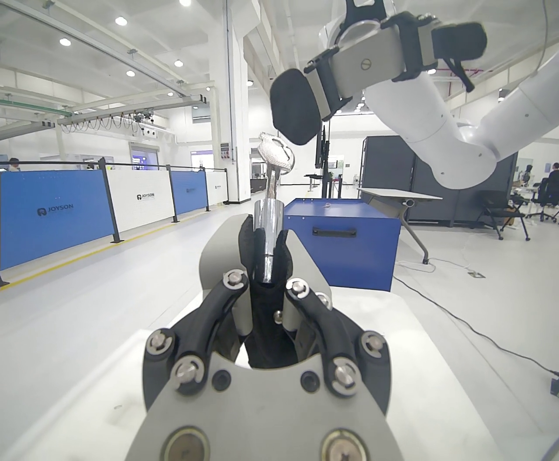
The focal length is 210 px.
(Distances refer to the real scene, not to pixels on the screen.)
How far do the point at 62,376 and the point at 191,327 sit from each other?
153.1cm

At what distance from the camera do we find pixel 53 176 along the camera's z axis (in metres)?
2.361

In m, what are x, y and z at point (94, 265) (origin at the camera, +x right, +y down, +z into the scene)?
(-1.993, 0.357, 2.331)

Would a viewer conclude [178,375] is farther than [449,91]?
No

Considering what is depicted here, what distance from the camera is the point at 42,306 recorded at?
1.544 metres

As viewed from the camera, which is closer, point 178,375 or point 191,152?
point 178,375

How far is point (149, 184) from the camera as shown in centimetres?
379.3

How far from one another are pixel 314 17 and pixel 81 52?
17.119 ft

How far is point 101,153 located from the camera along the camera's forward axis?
5.520m

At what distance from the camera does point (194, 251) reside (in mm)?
2735

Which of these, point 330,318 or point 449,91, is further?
point 449,91

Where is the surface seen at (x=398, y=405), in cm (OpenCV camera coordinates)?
(20.2, 26.4, 30.3)

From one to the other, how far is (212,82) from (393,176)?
4790 millimetres

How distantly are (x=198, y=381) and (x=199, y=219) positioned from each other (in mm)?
4869

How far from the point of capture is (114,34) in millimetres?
3689

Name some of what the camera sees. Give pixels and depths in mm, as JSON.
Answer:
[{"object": "lock", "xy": [268, 245], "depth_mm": 117}, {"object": "key", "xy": [275, 150], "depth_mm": 142}]

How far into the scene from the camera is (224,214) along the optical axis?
521.4 centimetres

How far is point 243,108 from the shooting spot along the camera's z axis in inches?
222.46
